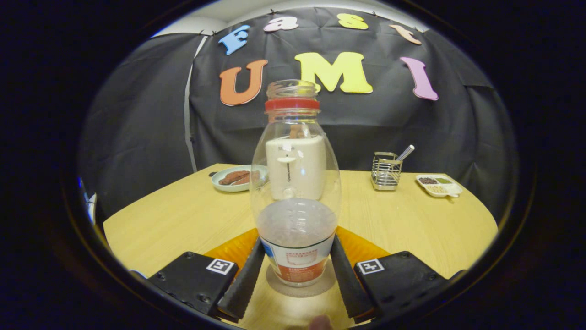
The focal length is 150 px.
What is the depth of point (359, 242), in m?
0.10
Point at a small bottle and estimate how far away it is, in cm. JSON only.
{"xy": [295, 195], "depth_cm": 8.5}
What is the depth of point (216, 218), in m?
0.28
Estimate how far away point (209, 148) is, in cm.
85.8
